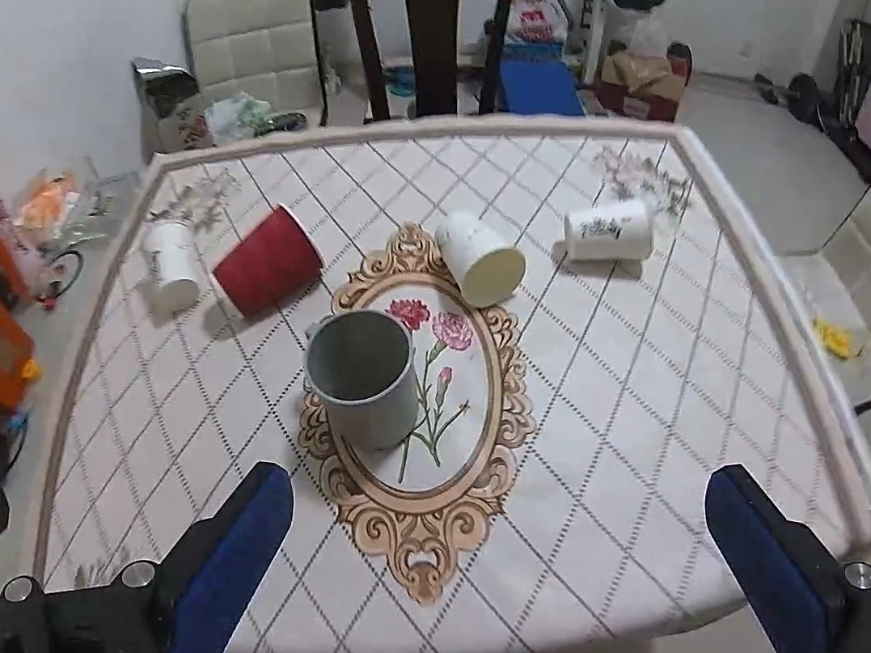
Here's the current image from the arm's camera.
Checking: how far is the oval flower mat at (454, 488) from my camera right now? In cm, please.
approx. 40.4 cm
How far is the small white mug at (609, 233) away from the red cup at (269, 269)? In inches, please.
approx. 14.1 in
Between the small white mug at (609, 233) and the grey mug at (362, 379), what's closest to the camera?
the grey mug
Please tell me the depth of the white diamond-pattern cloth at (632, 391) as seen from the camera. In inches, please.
approx. 18.5 in
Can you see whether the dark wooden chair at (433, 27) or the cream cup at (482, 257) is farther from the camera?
the dark wooden chair
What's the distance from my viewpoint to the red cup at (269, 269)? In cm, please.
approx. 46.5 cm
